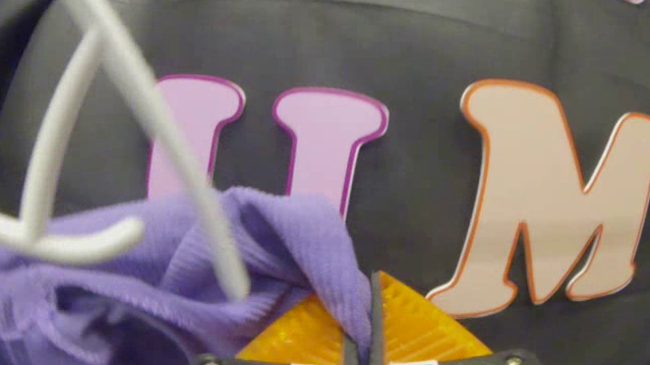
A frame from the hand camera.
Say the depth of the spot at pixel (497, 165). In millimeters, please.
Close to 293 millimeters.
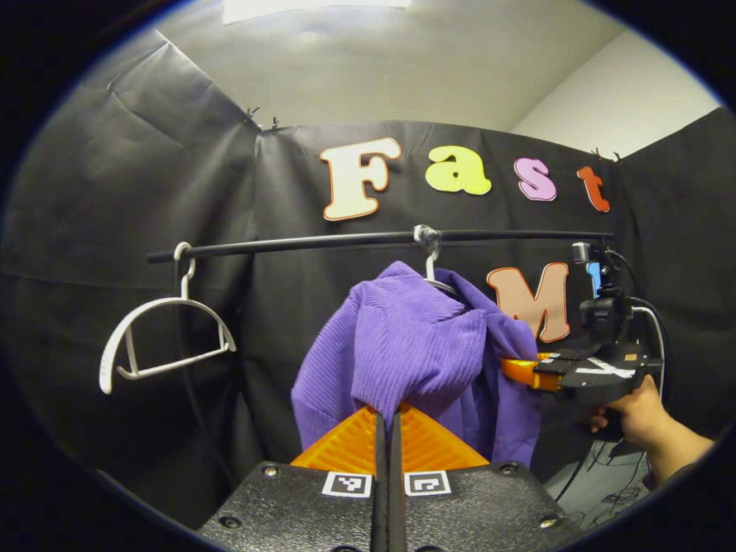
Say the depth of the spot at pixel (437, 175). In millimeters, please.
Close to 770 millimeters.
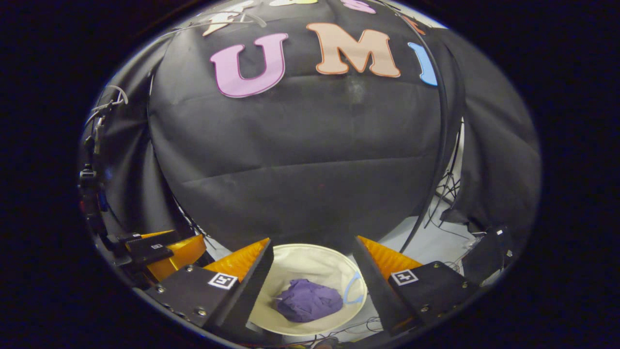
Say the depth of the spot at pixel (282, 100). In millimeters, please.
Close to 439 millimeters.
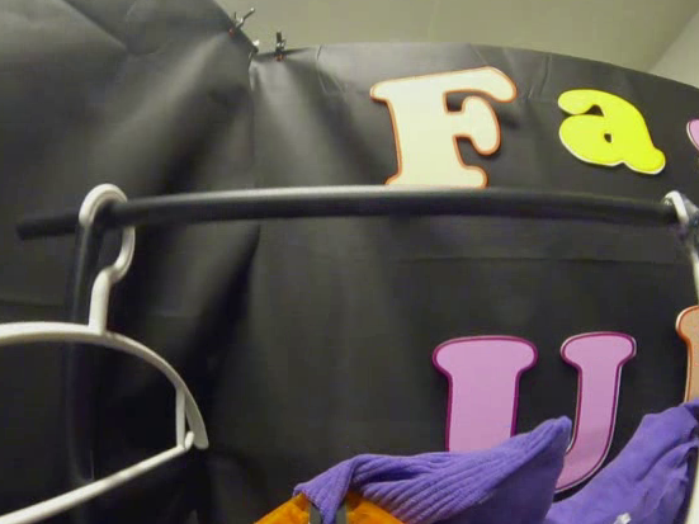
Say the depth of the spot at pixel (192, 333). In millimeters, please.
Close to 453 millimeters.
